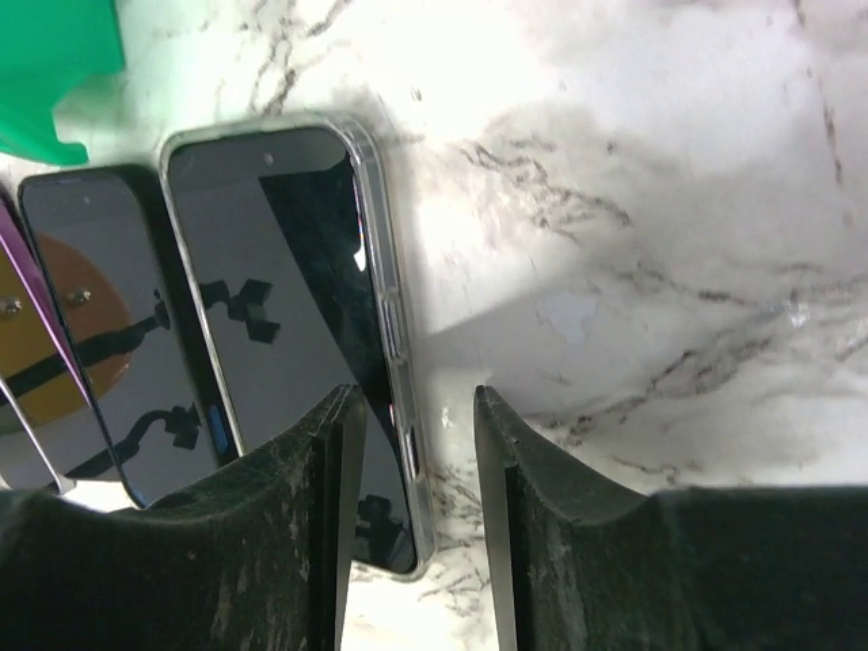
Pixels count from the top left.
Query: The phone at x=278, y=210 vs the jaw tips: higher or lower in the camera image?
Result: higher
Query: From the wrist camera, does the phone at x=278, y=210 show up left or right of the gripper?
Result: left
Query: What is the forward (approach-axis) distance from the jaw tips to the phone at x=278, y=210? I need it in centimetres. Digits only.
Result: 3.9
